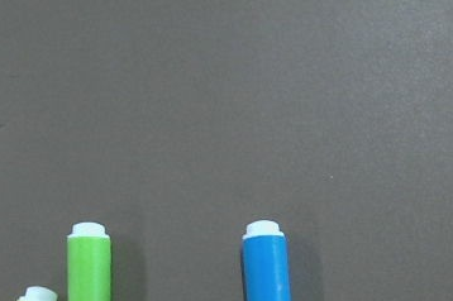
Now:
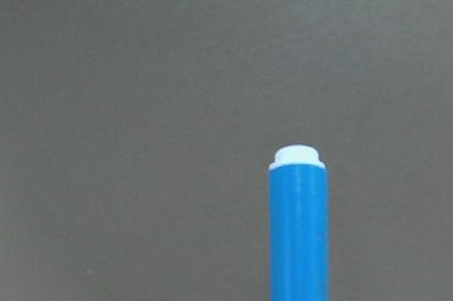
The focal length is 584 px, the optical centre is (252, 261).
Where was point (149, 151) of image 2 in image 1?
[433, 60]
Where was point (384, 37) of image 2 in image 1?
out of view
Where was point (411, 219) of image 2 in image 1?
out of view
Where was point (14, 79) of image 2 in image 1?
out of view
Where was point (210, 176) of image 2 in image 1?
out of view
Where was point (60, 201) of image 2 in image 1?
[312, 94]
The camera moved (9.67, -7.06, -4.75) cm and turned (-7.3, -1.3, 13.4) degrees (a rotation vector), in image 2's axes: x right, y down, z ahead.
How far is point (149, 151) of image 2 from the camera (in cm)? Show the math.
Match in image 1: (433, 60)
Lens distortion: small
Corrected for the turn = (433, 60) rotated by (7.3, 1.3, -13.4) degrees = (395, -70)
Shift in x = 395 - 149 = 246 px
Pixels from centre = 395 - 252 = 143 px
Depth = (focal length × move right - pixels from centre × move ahead) / shift = (584 × 9.67 - 143 × (-4.75)) / 246 = (5647.28 - (-679.25)) / 246 = 6326.53 / 246 = 25.7 cm
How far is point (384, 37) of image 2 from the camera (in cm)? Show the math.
Match in image 1: out of view, so can't triangulate
Depth by eye ≈ 24.2 cm
